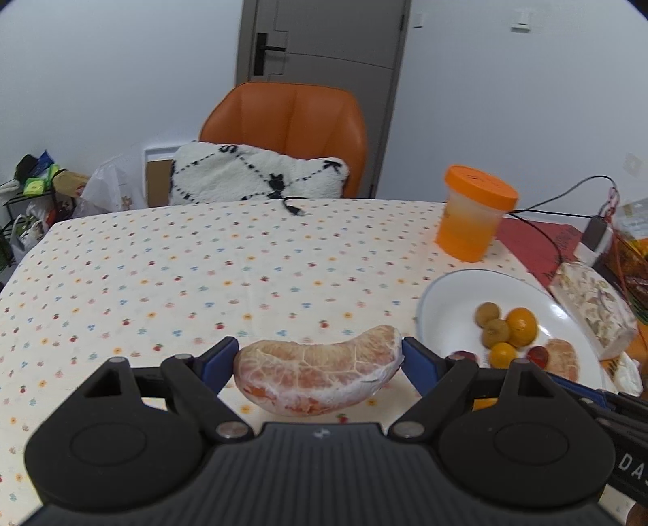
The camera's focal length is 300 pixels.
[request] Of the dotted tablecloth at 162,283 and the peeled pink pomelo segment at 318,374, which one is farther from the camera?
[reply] dotted tablecloth
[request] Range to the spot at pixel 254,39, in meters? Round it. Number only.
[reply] 1.12
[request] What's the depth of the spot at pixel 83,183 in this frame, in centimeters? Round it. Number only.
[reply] 114
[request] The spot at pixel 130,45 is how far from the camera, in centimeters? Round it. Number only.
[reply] 94
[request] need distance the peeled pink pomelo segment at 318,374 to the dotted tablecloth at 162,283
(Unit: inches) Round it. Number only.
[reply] 9
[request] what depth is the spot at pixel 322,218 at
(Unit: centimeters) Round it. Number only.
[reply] 41
